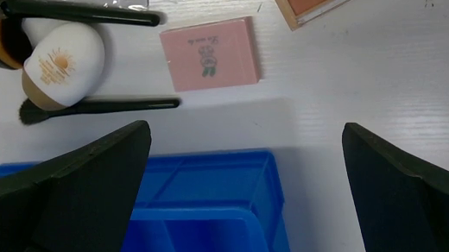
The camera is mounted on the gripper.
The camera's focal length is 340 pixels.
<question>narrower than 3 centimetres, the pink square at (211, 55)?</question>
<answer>no</answer>
